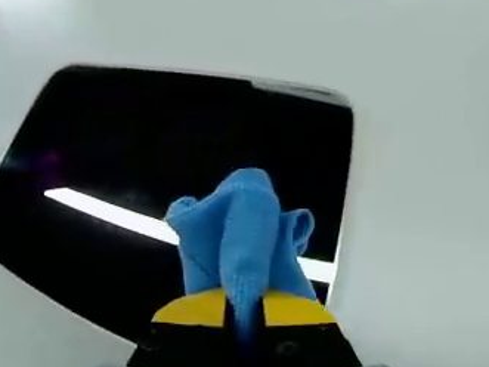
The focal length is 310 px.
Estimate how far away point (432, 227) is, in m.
0.131
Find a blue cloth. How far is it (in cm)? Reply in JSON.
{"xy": [243, 227], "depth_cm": 10.8}
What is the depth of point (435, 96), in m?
0.169
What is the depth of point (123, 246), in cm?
14.6
